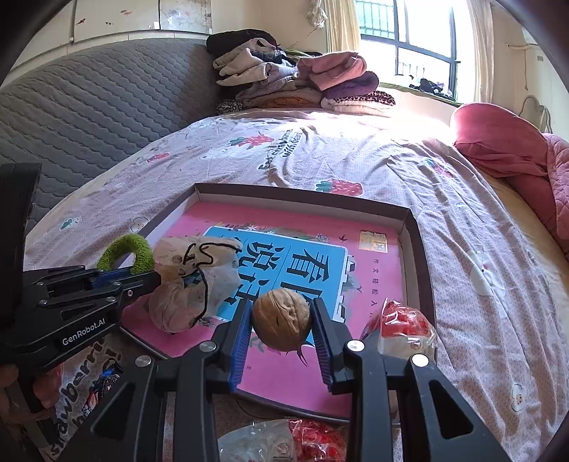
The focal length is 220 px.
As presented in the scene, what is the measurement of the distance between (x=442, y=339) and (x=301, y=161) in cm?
36.6

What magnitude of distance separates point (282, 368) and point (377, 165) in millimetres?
379

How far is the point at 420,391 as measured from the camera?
4.8 cm

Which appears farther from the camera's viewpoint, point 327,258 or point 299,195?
point 299,195

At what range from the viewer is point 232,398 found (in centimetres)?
12.1

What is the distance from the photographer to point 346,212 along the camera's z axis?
253 mm

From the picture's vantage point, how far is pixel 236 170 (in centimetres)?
37.8

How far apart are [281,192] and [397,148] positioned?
1.197 feet

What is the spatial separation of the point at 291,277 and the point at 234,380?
0.447 feet

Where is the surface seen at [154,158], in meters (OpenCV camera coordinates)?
(-0.352, -0.248, 0.490)

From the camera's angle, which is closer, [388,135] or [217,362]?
[217,362]

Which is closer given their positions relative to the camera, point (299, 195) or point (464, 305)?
point (464, 305)

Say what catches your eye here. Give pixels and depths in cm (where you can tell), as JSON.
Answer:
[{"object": "ring", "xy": [126, 251]}, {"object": "book", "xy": [285, 270], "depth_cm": 20.5}, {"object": "walnut", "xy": [281, 320], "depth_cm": 9.8}]

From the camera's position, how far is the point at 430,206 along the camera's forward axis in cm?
27.6

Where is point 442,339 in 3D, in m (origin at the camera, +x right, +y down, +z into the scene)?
(0.137, 0.077, 0.137)

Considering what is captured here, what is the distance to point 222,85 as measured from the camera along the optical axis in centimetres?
100.6

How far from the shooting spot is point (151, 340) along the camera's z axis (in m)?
0.153

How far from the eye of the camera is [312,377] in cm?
13.1
